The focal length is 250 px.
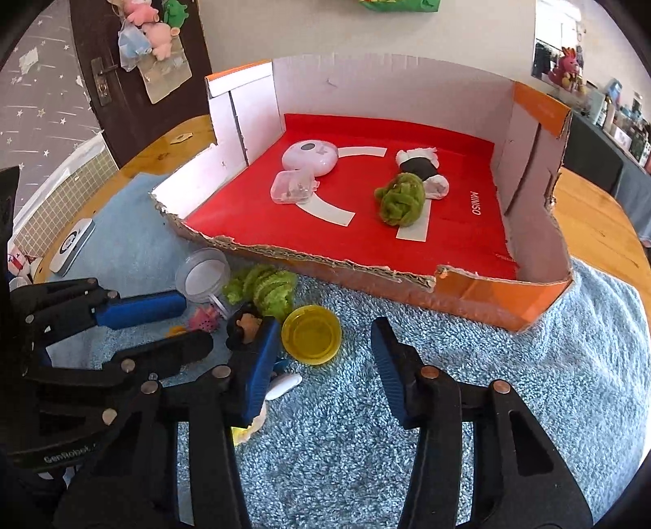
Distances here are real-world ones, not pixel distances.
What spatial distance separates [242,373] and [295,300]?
7.2cm

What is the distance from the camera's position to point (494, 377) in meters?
0.10

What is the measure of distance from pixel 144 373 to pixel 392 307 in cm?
13.2

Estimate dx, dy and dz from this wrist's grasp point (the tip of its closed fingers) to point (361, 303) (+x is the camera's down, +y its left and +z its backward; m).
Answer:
(-0.011, -0.021, -0.012)

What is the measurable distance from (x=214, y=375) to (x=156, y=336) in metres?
0.10

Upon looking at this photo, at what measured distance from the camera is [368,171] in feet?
0.74

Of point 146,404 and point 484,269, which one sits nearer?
point 146,404

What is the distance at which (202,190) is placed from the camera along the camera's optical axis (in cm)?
21.1

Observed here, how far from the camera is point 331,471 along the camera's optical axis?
86 mm

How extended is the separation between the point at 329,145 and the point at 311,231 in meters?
0.10

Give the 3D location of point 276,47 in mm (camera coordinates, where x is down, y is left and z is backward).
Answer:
(-1124, 248, -958)

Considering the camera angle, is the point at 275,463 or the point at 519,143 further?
the point at 519,143

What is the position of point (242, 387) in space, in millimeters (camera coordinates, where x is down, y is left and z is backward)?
(42, 27, -72)

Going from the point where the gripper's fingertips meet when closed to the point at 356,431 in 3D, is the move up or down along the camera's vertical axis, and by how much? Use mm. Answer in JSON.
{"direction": "down", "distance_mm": 45}

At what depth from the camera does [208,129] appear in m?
0.40

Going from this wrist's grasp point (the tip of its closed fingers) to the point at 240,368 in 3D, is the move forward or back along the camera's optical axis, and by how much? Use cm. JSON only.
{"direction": "back", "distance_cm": 4.9}

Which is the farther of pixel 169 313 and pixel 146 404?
pixel 169 313

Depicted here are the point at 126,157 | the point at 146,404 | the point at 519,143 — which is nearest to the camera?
the point at 146,404

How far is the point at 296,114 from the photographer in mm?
276

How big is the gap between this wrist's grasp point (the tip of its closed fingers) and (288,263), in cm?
4.0

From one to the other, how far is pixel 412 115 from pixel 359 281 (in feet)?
0.69

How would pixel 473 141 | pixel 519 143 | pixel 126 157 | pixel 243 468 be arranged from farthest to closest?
1. pixel 126 157
2. pixel 473 141
3. pixel 519 143
4. pixel 243 468

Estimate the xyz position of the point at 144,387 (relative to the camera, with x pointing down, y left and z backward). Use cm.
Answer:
(4.3, 6.0, -6.0)

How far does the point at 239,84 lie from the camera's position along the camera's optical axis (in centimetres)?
20.1

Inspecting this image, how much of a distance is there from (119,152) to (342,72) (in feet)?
3.93

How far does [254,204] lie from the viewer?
0.20m

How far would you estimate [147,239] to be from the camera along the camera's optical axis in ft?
0.66
